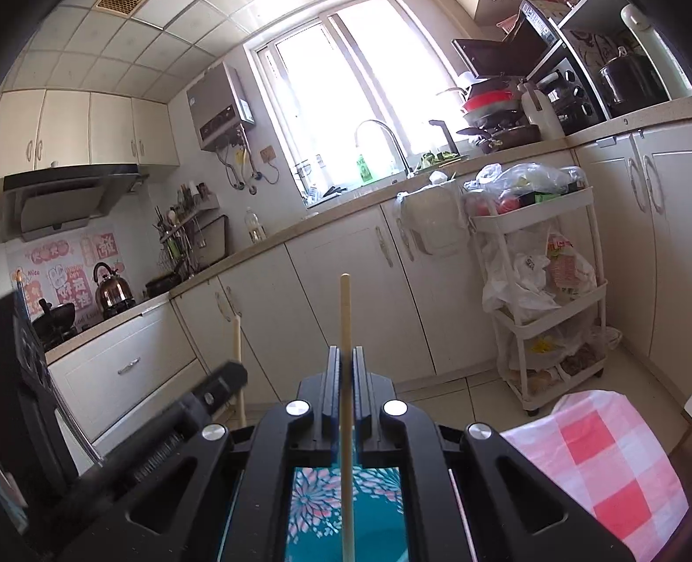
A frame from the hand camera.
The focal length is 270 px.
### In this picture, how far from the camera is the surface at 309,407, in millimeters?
It's 77 millimeters away.

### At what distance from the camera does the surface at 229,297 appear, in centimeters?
Maybe 109.3 centimeters.

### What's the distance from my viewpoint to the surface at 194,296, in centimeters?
Roughly 114.6 centimeters from the viewpoint.

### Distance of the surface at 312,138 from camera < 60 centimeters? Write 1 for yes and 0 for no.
0

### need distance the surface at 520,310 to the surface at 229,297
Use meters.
Around 1.080 meters.

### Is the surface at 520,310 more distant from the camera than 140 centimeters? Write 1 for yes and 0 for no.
0

